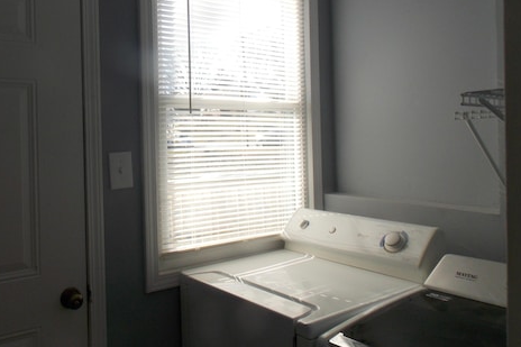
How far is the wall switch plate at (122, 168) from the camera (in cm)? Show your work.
Edges: (120, 152), (122, 189)
Real span ~ 14.6 cm
Span in the image = sqrt((122 - 120)**2 + (189 - 152)**2) = 37 px
Focal length ~ 420 px
Distance = focal length * real span / span in the image = 420 * 14.6 / 37 = 165.7 cm
